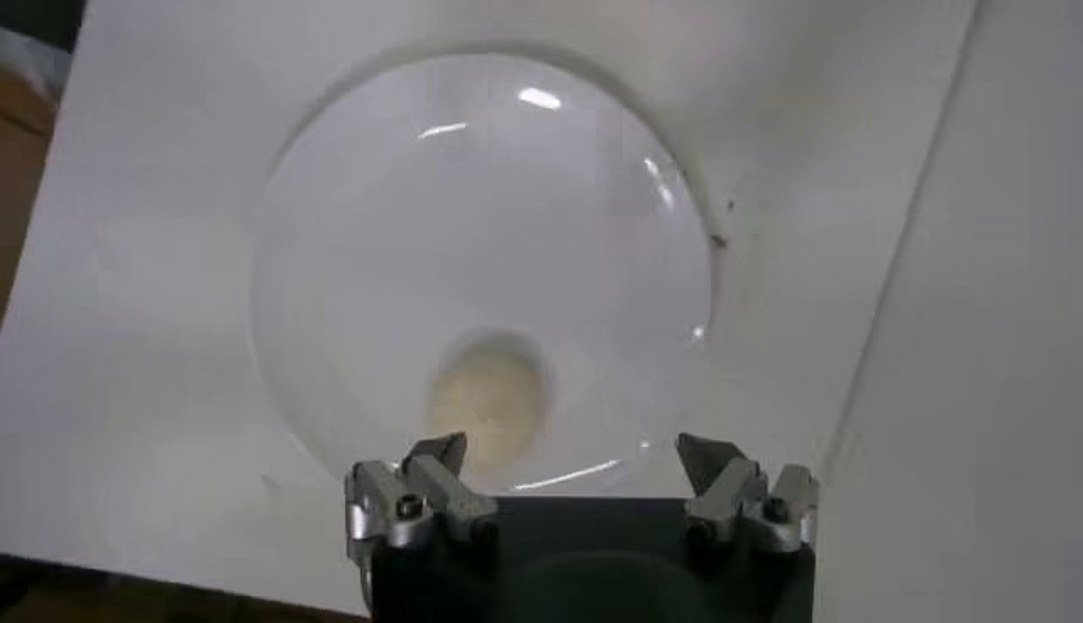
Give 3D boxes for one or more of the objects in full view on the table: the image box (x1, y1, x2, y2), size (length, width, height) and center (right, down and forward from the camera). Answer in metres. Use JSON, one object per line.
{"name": "white plate", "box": [252, 54, 712, 493], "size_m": [0.302, 0.286, 0.030], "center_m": [-0.029, -0.018, 0.383]}

